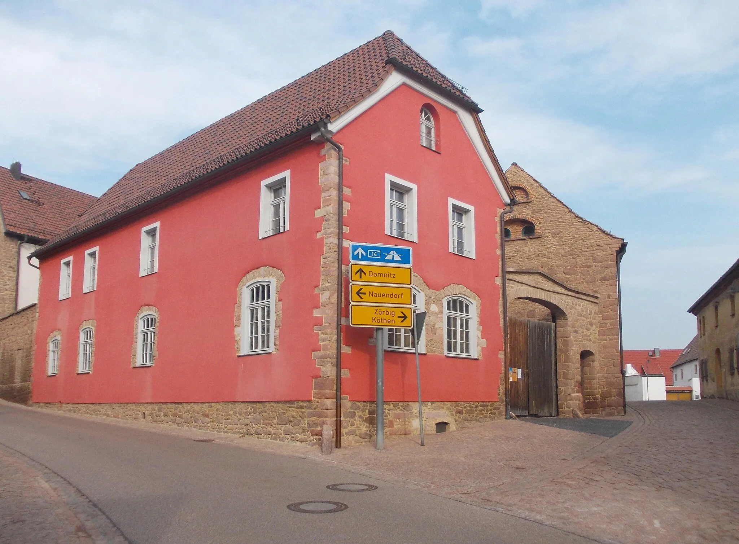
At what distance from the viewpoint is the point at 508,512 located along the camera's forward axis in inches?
307

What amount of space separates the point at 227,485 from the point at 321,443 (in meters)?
3.92

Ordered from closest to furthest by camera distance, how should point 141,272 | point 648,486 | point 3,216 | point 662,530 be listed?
point 662,530 → point 648,486 → point 141,272 → point 3,216

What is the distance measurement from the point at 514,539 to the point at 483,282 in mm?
11539

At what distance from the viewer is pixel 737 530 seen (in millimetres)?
7156

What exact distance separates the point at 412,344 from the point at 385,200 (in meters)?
3.11

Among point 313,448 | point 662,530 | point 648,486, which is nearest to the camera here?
point 662,530

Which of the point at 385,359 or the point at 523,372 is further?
the point at 523,372

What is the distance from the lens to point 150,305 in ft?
63.0

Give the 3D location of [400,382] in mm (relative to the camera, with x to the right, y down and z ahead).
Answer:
(631, 2254, 14688)

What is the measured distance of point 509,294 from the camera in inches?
739

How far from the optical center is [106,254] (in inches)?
869

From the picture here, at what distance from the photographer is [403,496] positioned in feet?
28.0

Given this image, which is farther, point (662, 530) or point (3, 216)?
point (3, 216)

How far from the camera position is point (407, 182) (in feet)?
52.5

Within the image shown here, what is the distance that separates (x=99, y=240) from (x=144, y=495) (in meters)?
16.3

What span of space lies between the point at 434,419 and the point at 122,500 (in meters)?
8.74

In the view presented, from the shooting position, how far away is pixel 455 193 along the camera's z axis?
57.2ft

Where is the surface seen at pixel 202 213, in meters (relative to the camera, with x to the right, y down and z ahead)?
(-4.14, -1.45, 17.77)

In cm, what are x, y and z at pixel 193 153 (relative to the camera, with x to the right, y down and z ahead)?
(-529, -358, 2161)

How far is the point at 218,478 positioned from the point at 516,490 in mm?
3827

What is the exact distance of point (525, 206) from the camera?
24.4 metres
